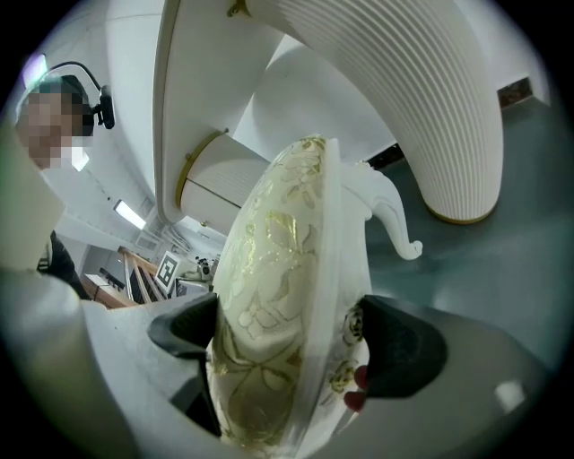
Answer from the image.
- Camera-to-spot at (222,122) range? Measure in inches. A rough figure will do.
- 17 in
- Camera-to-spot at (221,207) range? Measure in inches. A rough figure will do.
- 18 in
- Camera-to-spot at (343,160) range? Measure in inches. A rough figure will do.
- 27 in
